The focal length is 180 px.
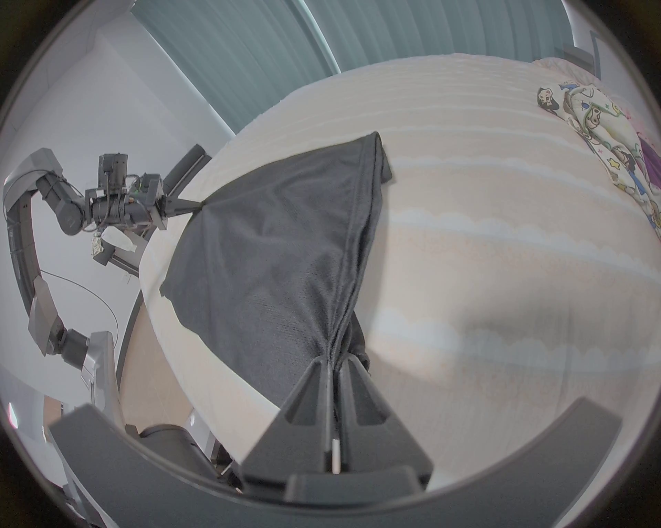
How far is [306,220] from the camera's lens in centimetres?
14.4

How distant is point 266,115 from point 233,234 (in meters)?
0.927

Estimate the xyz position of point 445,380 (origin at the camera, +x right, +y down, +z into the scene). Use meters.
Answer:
(0.056, 0.056, 0.068)

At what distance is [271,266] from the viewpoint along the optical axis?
13.7 centimetres

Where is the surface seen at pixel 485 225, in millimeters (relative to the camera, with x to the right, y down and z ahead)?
(103, -26, 94)

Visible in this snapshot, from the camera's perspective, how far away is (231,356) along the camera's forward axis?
0.118 m

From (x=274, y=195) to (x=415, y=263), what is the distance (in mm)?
153

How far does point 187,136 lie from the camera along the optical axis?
4.547 ft

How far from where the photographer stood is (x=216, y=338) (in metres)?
0.132

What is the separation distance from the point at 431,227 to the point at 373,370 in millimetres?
97

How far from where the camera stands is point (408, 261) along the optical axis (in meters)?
0.106

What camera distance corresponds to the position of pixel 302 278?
0.387 feet

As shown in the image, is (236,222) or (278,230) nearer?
(278,230)

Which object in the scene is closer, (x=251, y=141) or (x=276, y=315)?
(x=276, y=315)

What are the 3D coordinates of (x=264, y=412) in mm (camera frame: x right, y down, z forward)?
(-43, 96, 92)

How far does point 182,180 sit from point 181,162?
207mm

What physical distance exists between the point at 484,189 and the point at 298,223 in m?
0.153

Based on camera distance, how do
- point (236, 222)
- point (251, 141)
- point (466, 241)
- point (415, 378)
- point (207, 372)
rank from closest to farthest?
1. point (415, 378)
2. point (466, 241)
3. point (207, 372)
4. point (236, 222)
5. point (251, 141)

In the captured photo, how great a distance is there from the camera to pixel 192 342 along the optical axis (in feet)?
0.487

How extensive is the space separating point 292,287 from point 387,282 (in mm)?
62

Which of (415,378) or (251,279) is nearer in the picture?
(415,378)

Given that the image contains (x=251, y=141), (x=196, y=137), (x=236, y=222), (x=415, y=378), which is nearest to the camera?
(x=415, y=378)

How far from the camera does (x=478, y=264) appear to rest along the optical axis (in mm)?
87
